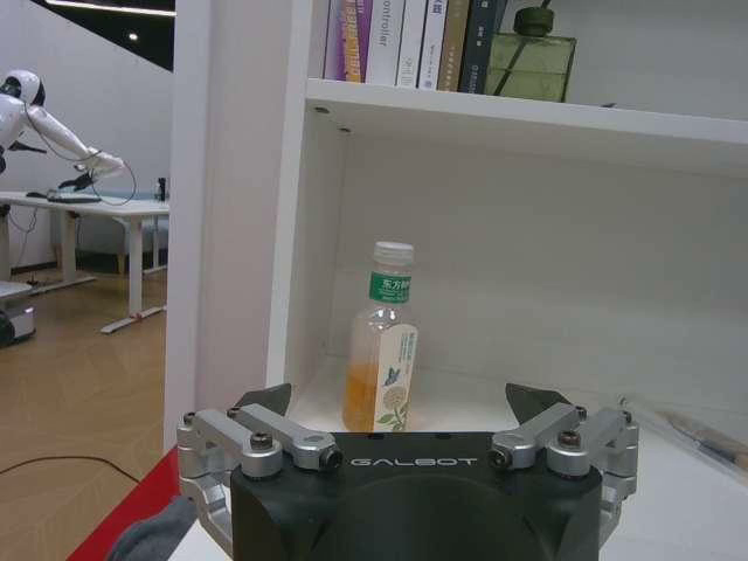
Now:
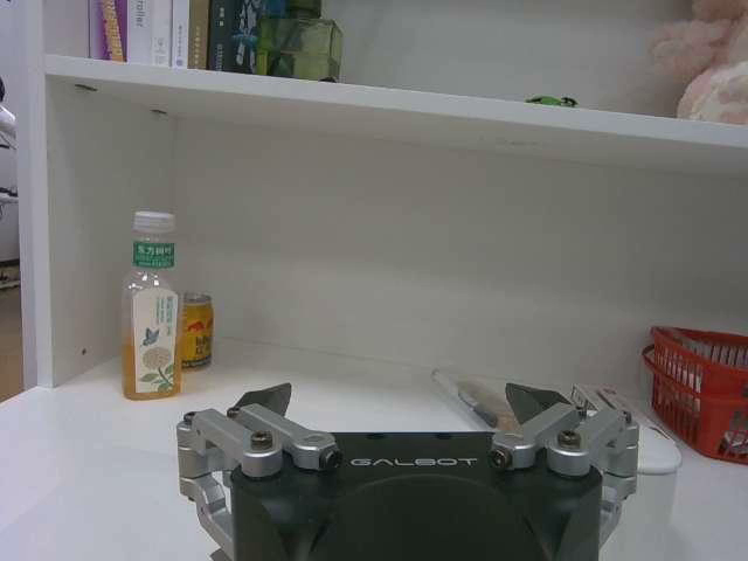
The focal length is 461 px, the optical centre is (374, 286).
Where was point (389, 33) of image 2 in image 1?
[585, 48]
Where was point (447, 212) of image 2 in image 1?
[636, 234]
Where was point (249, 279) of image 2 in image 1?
[418, 303]
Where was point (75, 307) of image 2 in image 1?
[295, 343]
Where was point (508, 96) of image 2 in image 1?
[710, 114]
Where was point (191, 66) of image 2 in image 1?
[440, 87]
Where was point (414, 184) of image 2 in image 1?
[603, 205]
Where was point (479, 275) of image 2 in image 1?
[666, 299]
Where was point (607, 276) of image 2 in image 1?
out of view
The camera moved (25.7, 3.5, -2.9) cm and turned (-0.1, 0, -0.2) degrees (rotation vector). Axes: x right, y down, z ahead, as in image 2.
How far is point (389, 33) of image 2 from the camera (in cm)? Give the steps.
In image 1: (585, 48)
Lens distortion: small
With the camera's turn undone = (585, 48) rotated by (0.1, 0, 0.2) degrees = (586, 48)
Disparity in x = 586 − 389 = 197 px
Pixels from centre = 586 − 374 = 212 px
Depth = (focal length × move right − pixels from centre × move ahead) / disparity = (461 × 25.7 − 212 × (-2.9)) / 197 = (11847.7 − (-614.8)) / 197 = 12462.5 / 197 = 63.3 cm
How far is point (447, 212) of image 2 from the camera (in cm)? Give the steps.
In image 1: (636, 234)
Lens distortion: small
With the camera's turn undone = (636, 234) rotated by (0.1, 0, 0.2) degrees = (636, 234)
Disparity in x = 636 − 447 = 189 px
Pixels from centre = 636 − 374 = 262 px
Depth = (focal length × move right − pixels from centre × move ahead) / disparity = (461 × 25.7 − 262 × (-2.9)) / 189 = (11847.7 − (-759.8)) / 189 = 12607.5 / 189 = 66.7 cm
